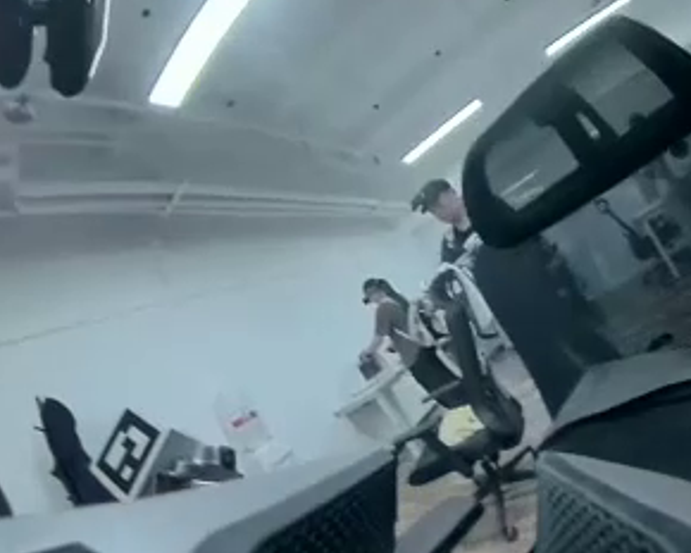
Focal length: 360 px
(1) Which one is deeper in the image, the spot at pixel x=594, y=268 or the spot at pixel x=341, y=5?
Solution: The spot at pixel x=341, y=5
(2) I'd like the distance from the camera to the spot at pixel x=565, y=311. Roughly is fine. Say it as you would aloud.
Solution: Forty-four centimetres
(3) If I'm looking through this camera, how far away is the spot at pixel x=360, y=146? Roughly is fine. Say it as you would aloud.
Solution: Five hundred forty centimetres
(4) Based on this photo, what's the distance between the spot at pixel x=627, y=29 and the spot at pixel x=203, y=320? Roughly is fine. Say it as you would aloud.
Solution: Three hundred eighteen centimetres
(5) Farther one, the spot at pixel x=627, y=29 or the spot at pixel x=270, y=454?
Solution: The spot at pixel x=270, y=454
(6) From the camera, how far is the spot at pixel x=203, y=320? Roughly is fine. Say it as you would aloud.
Solution: Three hundred three centimetres
